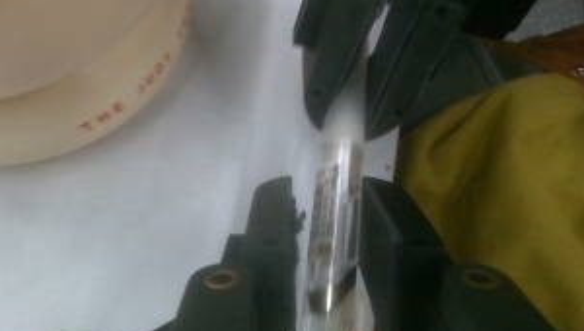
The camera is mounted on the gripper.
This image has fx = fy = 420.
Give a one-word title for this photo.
Grip
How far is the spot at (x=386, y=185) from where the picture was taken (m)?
roughly 0.097m
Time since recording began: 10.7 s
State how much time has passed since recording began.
10.7 s
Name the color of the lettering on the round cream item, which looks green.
It's red, not green.
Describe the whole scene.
Dark gripper fingers reach in from the top and bottom of the view around a slim, clear, pen-like object with a white end. A round cream item with red lettering sits on a white surface at the left, and mustard-yellow fabric is on the right.
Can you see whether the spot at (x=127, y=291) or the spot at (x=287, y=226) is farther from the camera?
the spot at (x=127, y=291)
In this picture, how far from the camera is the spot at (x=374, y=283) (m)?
roughly 0.083m
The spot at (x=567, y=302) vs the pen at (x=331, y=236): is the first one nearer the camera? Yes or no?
no
